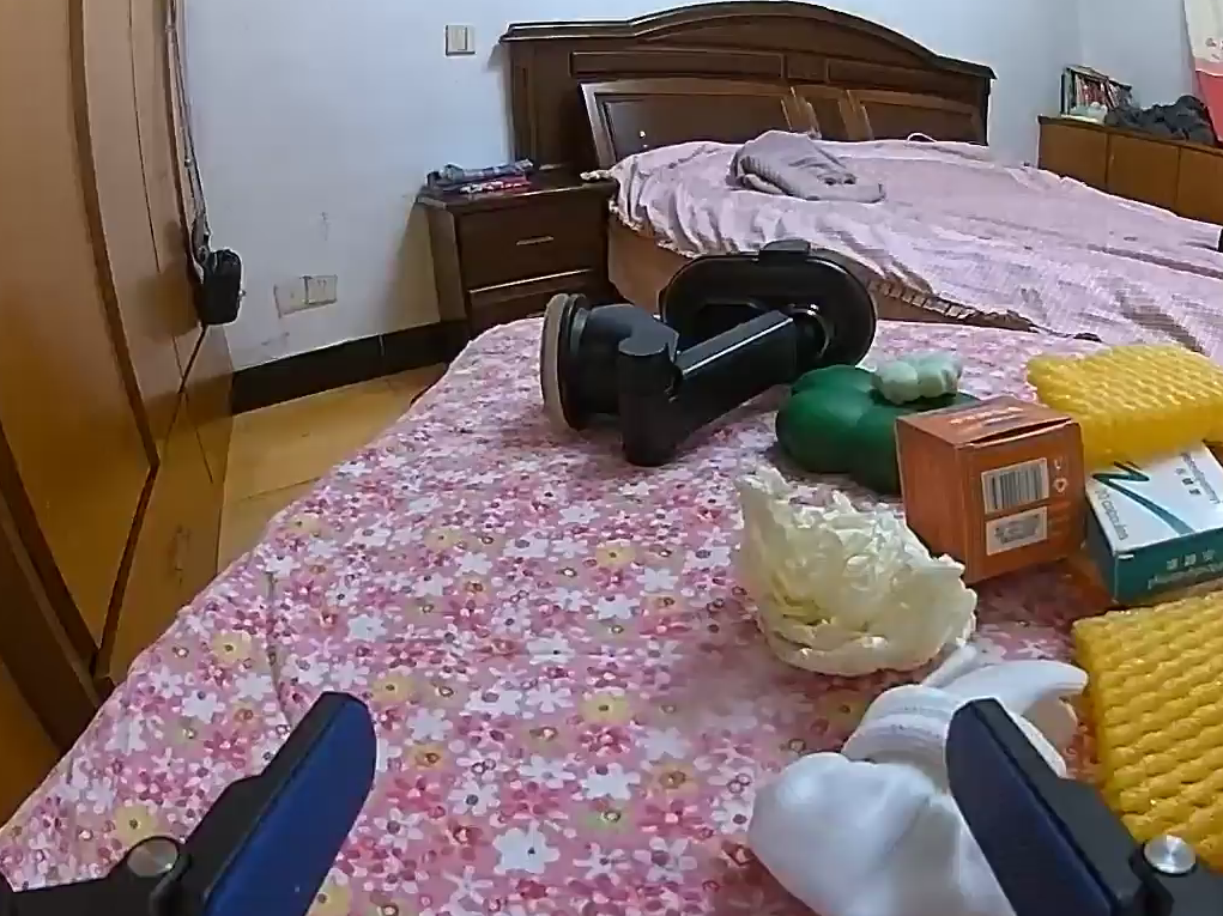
- Were the wrist camera rolled upside down about its lens axis, would the cream plastic wrapper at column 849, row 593 show up to the right or left of the black phone mount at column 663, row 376?
- left
- Comparing closeness to the camera, which of these claims is a mistake: the black phone mount is nearer or the cream plastic wrapper is nearer?
- the black phone mount is nearer
- To make space for a caption beside the black phone mount, away from the cream plastic wrapper, should the image be padded on the right or left edge?
- left
